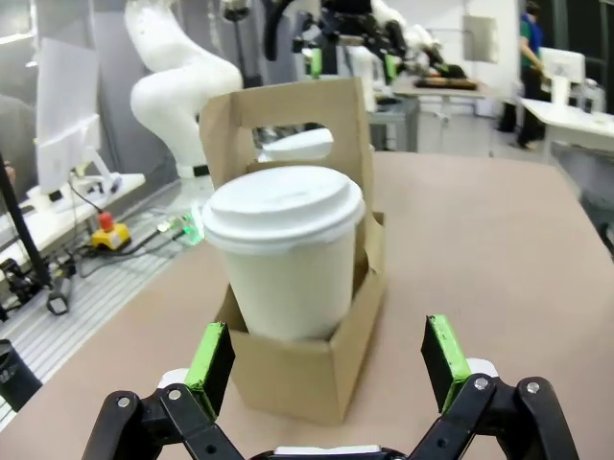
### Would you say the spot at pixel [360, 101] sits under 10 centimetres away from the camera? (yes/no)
No.

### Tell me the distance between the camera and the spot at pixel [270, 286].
About 17.5 centimetres.

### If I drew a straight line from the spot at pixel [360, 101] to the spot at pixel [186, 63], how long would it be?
About 59.7 centimetres.

